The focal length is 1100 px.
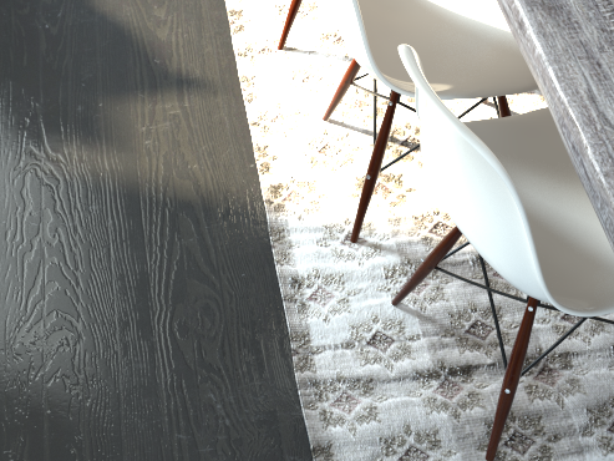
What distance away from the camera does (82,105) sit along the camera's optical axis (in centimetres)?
271

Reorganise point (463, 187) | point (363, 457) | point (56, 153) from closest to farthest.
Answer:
1. point (463, 187)
2. point (363, 457)
3. point (56, 153)

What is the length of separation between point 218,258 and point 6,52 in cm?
91

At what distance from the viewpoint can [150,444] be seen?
2.10 meters

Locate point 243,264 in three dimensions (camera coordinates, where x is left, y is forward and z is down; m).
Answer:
(0.14, 2.38, 0.07)

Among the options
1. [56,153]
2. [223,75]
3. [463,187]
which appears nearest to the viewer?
[463,187]

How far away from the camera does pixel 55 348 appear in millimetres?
2240

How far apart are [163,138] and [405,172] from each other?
0.58m

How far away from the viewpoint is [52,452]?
2083 millimetres

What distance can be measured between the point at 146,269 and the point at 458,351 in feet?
2.24

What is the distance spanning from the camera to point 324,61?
2807 millimetres

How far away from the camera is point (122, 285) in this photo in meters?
2.35

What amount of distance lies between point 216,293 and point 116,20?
0.97 meters

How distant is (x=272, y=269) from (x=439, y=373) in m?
0.42

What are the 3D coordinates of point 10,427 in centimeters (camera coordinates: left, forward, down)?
(58, 212, 38)

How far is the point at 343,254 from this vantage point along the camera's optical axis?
239 centimetres

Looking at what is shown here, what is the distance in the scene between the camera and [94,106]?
8.89ft

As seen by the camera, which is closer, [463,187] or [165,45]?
[463,187]

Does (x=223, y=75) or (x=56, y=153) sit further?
(x=223, y=75)

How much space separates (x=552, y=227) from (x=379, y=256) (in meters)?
0.54

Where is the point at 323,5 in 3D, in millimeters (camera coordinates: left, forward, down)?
(-42, 2951, -601)

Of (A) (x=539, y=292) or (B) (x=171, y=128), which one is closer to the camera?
(A) (x=539, y=292)

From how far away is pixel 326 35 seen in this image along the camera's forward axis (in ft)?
9.41
